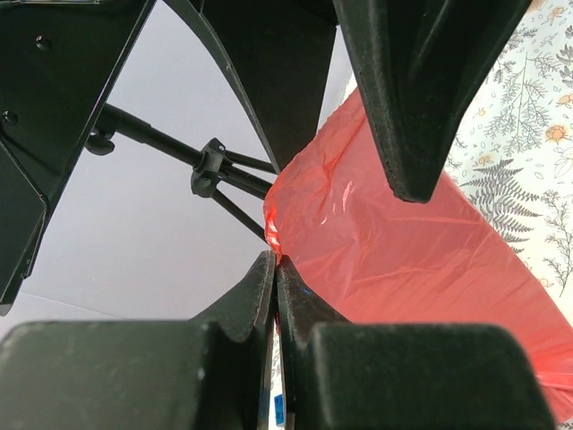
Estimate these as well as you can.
- Depth to the spot at (403, 82), please.
A. 4 inches
B. 1 inch
C. 2 inches
- A.
- From where the camera stands, is the spot at (113, 235) or the spot at (551, 137) closer?
A. the spot at (113, 235)
B. the spot at (551, 137)
- B.
- Quick one: depth of the spot at (539, 272)?
A. 7 inches
B. 21 inches
C. 10 inches
D. 15 inches
- D.
- What's the depth to the spot at (357, 257)?
A. 10 inches
B. 14 inches
C. 21 inches
D. 7 inches
- D.
- distance camera the spot at (344, 176)
A. 6 inches
B. 4 inches
- A.
- what depth is the spot at (392, 205) at
A. 2 inches
B. 4 inches
C. 7 inches
D. 3 inches
- C.
